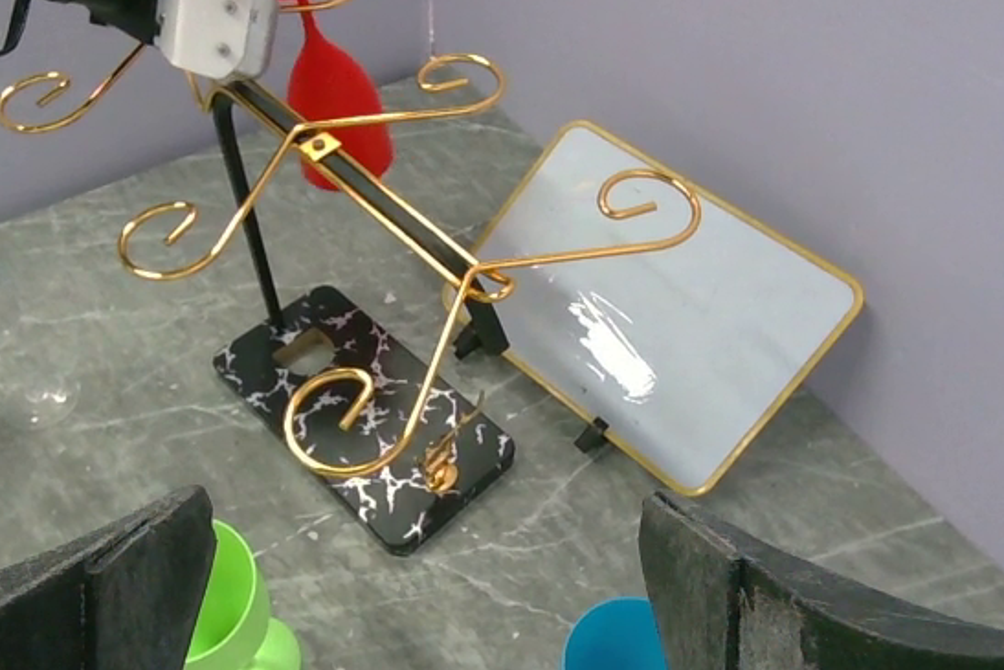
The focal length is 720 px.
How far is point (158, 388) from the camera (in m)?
0.659
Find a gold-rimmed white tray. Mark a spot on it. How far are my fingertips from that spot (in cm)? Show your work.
Where the fingertips would meet: at (439, 496), depth ≈ 14.9 cm
Gold-rimmed white tray: at (680, 346), depth ≈ 59.0 cm
Ahead = object depth - fingertip depth = 59.0 - 14.9 = 44.1 cm
Right of the fingertips ≈ 18.8 cm
Down from the fingertips ≈ -7.3 cm
Straight-line distance = sqrt(ahead^2 + right^2 + down^2) = sqrt(44.1^2 + 18.8^2 + (-7.3)^2) = 48.5 cm
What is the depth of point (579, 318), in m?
0.625
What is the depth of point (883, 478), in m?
0.611
